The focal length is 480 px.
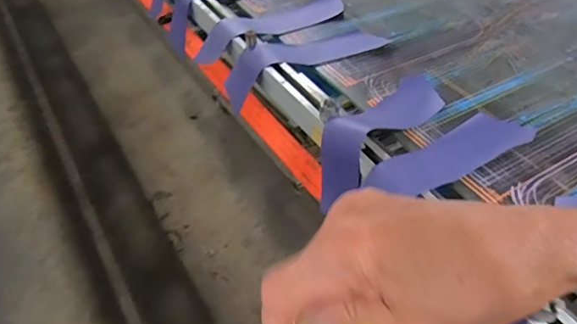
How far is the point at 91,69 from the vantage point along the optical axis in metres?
2.04

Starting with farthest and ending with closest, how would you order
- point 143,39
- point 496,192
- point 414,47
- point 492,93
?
point 143,39, point 414,47, point 492,93, point 496,192

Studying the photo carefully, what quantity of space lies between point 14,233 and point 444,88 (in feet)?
4.34

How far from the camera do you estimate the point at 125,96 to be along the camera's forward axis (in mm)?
1920

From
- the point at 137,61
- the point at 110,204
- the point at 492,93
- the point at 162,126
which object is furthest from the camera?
the point at 137,61

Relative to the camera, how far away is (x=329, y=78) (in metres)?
0.99

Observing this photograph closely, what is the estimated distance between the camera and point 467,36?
1107 mm

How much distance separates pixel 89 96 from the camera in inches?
76.20

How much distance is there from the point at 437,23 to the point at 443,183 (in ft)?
1.75

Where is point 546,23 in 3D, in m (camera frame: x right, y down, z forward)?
(0.622, -0.335, 1.149)

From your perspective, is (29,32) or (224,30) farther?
(29,32)

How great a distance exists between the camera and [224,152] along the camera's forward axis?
5.943ft

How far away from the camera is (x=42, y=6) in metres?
2.34

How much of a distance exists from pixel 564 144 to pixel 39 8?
239.0 centimetres

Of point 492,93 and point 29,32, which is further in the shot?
point 29,32

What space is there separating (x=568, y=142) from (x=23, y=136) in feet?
5.71

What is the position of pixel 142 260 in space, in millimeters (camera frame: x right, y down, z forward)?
(-417, 283, 1373)

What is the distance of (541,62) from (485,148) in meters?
0.33

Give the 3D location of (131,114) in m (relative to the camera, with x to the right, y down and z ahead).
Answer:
(-0.606, -0.182, 1.856)

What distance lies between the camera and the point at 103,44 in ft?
7.14

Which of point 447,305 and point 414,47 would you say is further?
point 414,47

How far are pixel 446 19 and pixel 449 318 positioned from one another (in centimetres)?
109.8

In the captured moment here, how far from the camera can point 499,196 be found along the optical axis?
754 millimetres
